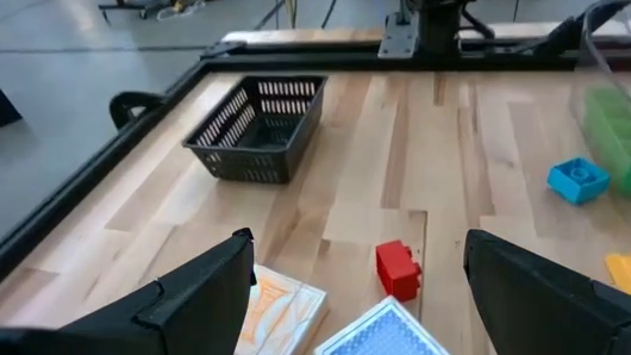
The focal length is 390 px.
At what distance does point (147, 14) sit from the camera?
4192 millimetres

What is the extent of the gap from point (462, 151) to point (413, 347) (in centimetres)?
23.2

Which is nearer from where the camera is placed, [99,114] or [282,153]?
[282,153]

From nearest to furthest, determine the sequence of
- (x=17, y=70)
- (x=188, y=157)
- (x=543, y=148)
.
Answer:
(x=543, y=148) → (x=188, y=157) → (x=17, y=70)

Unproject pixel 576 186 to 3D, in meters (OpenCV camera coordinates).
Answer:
(0.217, 0.007, 0.311)

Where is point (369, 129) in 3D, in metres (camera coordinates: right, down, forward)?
(0.064, -0.057, 0.453)

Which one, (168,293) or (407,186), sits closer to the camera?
(168,293)

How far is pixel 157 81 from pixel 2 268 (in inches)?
109.46

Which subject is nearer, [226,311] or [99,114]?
[226,311]

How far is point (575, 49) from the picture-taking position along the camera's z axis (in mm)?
491

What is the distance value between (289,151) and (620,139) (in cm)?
28.8

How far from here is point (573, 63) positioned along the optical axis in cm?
48.8

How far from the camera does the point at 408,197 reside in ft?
1.176

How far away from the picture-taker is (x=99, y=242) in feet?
1.210

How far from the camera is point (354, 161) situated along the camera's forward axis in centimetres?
41.1

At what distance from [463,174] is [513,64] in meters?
0.239

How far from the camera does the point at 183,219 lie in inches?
14.87

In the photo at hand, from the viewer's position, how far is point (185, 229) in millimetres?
367

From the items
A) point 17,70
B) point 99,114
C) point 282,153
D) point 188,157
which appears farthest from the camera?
point 17,70

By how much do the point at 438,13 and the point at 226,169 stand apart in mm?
341

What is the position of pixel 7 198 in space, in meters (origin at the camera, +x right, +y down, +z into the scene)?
(-1.568, 0.106, 1.996)

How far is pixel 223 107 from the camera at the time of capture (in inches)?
17.40
